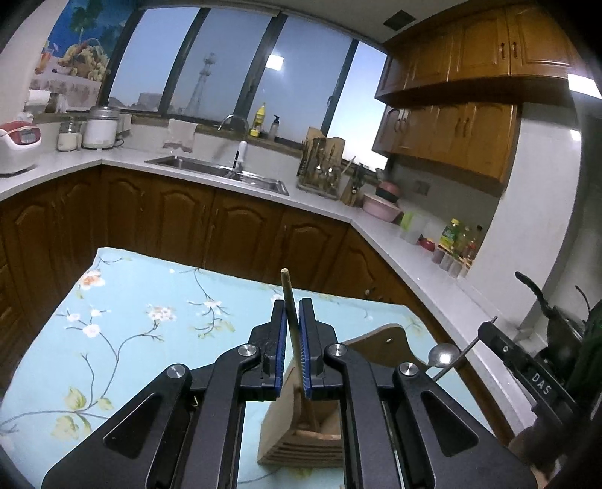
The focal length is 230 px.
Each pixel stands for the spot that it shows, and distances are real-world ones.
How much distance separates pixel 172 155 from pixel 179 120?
344 millimetres

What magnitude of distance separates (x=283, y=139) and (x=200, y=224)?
0.967 metres

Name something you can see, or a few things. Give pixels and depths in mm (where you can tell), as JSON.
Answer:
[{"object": "spoon", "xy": [443, 355], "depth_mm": 182}, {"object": "floral blue tablecloth", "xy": [132, 319], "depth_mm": 284}, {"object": "wooden utensil holder", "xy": [301, 425], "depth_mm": 134}, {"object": "thin wooden-handled utensil", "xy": [288, 301]}]

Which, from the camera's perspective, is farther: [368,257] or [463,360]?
[368,257]

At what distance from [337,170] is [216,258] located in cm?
93.4

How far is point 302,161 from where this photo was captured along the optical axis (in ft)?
4.653

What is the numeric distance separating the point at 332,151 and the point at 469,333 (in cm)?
128.1

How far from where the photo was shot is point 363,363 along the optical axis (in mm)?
68

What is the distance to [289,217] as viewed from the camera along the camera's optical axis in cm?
117.4

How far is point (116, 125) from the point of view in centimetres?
109.3

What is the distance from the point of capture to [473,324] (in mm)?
491

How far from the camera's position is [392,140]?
1.380 metres

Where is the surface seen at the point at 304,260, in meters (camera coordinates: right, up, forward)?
(0.084, -0.074, 1.291)

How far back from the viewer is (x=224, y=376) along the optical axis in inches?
2.44

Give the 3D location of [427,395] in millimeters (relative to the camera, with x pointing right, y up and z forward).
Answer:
(41, -44, 50)

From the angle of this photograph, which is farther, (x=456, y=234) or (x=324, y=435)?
(x=456, y=234)

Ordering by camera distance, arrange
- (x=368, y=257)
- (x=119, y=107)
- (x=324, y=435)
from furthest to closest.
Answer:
(x=119, y=107) → (x=368, y=257) → (x=324, y=435)

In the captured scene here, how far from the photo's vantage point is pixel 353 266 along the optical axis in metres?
1.083
